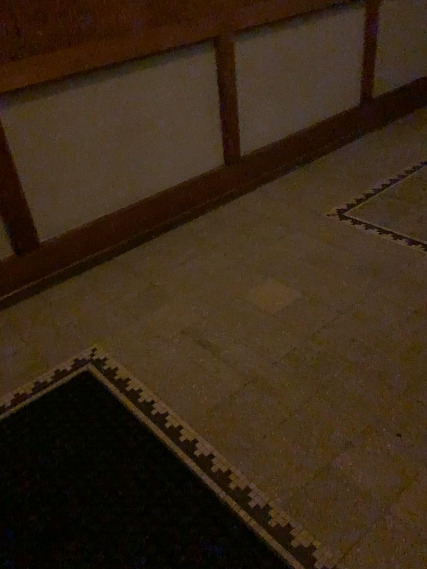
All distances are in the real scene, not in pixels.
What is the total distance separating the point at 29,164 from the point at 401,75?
112 inches

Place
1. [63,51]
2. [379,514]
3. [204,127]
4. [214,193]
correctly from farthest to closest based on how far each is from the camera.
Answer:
[214,193] → [204,127] → [63,51] → [379,514]

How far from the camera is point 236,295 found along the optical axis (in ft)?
7.58

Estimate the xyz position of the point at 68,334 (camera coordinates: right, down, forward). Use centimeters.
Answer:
(-60, 21, 218)

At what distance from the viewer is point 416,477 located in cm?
151

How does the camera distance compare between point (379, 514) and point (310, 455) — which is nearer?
point (379, 514)

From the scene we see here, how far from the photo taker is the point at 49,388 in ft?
6.33

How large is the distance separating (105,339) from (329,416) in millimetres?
939

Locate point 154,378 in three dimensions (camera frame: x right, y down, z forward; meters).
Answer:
(-0.21, 0.35, 1.93)

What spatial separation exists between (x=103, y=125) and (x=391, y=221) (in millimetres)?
1513

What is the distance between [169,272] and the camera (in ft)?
8.21

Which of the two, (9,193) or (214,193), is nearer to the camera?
(9,193)

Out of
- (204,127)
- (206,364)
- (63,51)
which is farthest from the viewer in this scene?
(204,127)

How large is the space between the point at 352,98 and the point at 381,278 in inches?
67.5

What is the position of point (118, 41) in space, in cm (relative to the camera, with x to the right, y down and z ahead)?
(-41, -105, 224)

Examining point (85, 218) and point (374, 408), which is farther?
point (85, 218)

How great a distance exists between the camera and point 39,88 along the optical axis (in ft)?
6.93

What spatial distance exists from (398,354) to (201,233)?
1.26 metres

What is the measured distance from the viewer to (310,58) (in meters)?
3.10

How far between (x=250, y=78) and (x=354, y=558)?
238 centimetres

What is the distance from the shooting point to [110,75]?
2303 mm

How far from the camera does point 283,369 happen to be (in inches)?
75.2

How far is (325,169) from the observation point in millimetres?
3313
